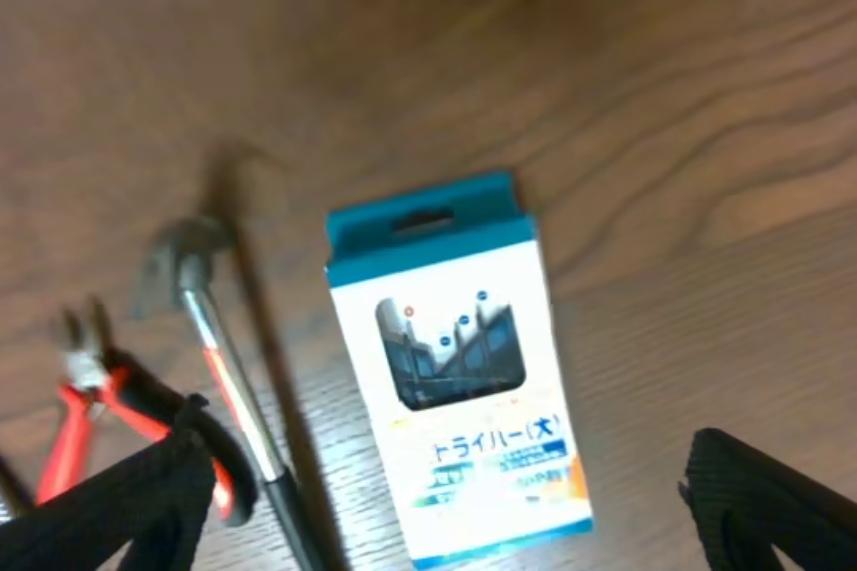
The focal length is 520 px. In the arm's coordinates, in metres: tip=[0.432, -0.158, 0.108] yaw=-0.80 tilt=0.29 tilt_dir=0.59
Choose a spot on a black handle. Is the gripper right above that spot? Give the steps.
Black handle: at (281, 489)
Where the gripper would land: (431, 342)
Gap right in the image ≈ -0.059 m
Gap up in the image ≈ -0.059 m
Image right, in the arm's axes = (cos(yaw), sin(yaw)) = (cos(-0.80), sin(-0.80)) = (0.697, -0.717)
Image up, in the arm's axes = (-sin(yaw), cos(yaw)) = (0.717, 0.697)
Move = gap right * image right + gap up * image up = -0.059 * (0.697, -0.717) + (-0.059) * (0.717, 0.697) = (-0.083, 0.001) m
New position = tip + move = (0.432, -0.158) + (-0.083, 0.001) = (0.349, -0.157) m
Distance to move = sqrt((-0.083)^2 + 0.001^2) = 0.083 m
Lined up (within 0.02 m)? 0.083 >= 0.02, so no
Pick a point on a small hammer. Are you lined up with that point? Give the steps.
Small hammer: at (189, 240)
Where the gripper would land: (431, 342)
Gap right in the image ≈ -0.090 m
Gap up in the image ≈ 0.036 m
Image right, in the arm's axes = (cos(yaw), sin(yaw)) = (cos(-0.80), sin(-0.80)) = (0.697, -0.717)
Image up, in the arm's axes = (-sin(yaw), cos(yaw)) = (0.717, 0.697)
Move = gap right * image right + gap up * image up = -0.090 * (0.697, -0.717) + 0.036 * (0.717, 0.697) = (-0.037, 0.090) m
New position = tip + move = (0.432, -0.158) + (-0.037, 0.090) = (0.395, -0.068) m
Distance to move = sqrt((-0.037)^2 + 0.090^2) = 0.097 m
Lined up (within 0.02 m)? 0.097 >= 0.02, so no
